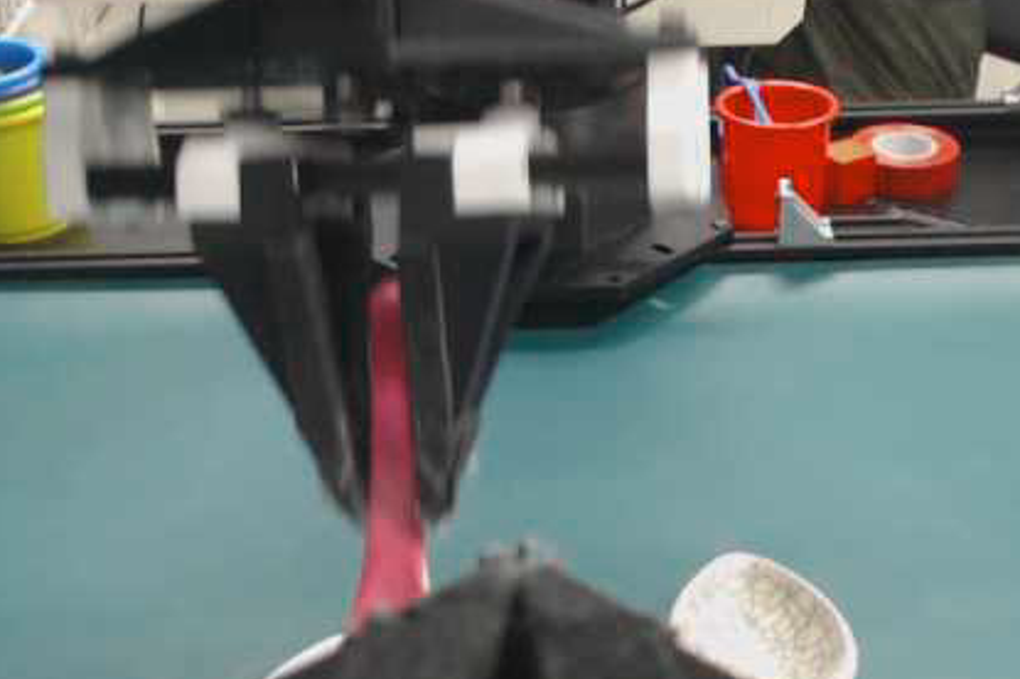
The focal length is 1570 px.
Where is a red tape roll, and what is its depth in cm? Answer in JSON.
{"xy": [918, 158], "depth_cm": 89.2}
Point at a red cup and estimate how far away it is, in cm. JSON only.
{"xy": [765, 153], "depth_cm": 85.3}
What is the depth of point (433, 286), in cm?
30.7
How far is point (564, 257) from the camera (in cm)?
77.5
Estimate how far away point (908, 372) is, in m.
0.727
